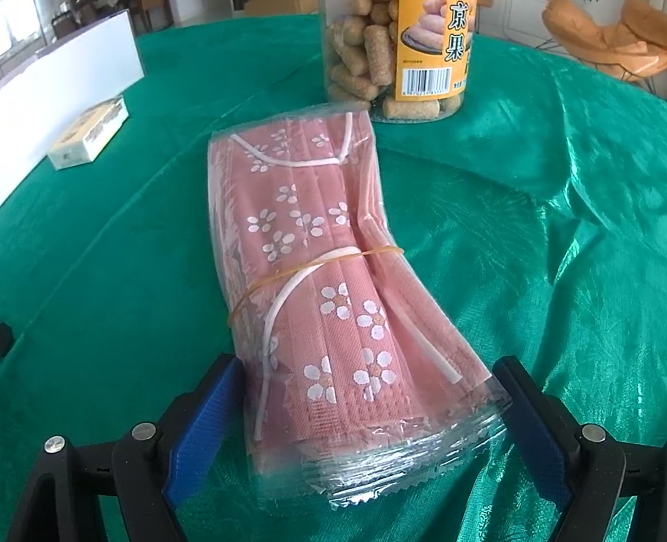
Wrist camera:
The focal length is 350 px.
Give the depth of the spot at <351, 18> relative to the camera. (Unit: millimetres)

171 mm

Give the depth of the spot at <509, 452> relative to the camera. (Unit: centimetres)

9.3 cm

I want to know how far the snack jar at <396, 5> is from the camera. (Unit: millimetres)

150 mm

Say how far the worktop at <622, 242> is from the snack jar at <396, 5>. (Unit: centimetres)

18.0 cm

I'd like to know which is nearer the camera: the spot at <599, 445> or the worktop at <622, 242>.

the spot at <599, 445>

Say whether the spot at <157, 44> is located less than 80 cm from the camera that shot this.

yep

